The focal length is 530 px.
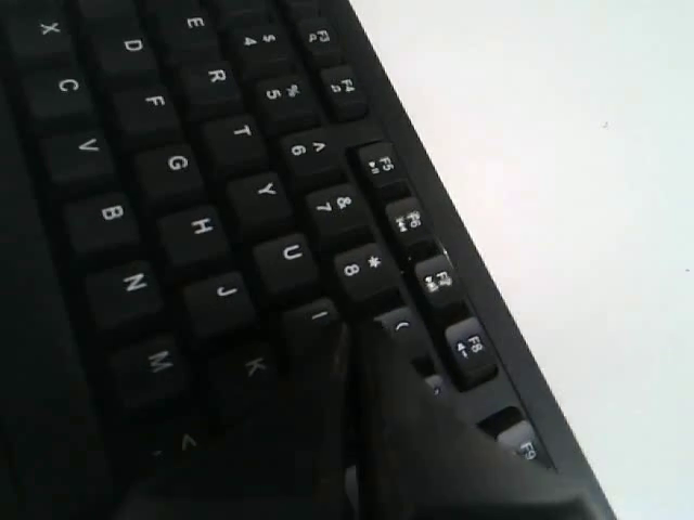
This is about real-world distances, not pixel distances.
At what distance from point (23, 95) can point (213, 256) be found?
0.208ft

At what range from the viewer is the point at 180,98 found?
15.0cm

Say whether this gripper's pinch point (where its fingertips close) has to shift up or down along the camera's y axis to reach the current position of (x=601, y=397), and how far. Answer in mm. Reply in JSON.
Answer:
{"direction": "down", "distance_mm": 19}

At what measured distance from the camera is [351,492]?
0.12 meters

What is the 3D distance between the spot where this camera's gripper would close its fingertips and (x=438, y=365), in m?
0.03

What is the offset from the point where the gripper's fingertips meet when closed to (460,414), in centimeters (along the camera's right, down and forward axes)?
(2.8, 1.2, 1.8)

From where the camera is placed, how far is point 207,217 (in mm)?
138

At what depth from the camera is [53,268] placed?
0.12 metres

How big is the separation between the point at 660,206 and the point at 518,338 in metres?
0.12

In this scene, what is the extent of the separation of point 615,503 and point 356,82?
153mm

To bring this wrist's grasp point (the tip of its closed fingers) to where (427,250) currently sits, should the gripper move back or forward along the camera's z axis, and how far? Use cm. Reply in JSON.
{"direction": "forward", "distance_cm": 3.2}

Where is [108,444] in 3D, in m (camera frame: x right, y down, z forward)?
(-0.050, 0.043, 0.113)

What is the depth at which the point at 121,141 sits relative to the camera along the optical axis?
0.459ft

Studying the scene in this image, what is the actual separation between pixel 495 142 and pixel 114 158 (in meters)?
0.14

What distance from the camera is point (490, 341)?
148 mm

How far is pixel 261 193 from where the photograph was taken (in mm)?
145

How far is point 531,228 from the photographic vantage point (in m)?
0.20

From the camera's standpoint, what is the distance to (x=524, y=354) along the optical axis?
0.493ft

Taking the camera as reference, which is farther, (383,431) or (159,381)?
(159,381)

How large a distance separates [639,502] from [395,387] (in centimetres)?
13.2

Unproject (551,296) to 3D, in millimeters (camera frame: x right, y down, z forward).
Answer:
(72, 20, 188)

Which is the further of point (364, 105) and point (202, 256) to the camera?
point (364, 105)

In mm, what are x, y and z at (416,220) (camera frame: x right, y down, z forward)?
(21, -5, 155)

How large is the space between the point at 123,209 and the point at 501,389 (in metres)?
0.11

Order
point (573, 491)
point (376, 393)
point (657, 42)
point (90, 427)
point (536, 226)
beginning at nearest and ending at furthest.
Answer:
point (573, 491) → point (376, 393) → point (90, 427) → point (536, 226) → point (657, 42)

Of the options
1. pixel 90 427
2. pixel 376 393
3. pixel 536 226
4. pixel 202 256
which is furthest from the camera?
pixel 536 226

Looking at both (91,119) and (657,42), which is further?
(657,42)
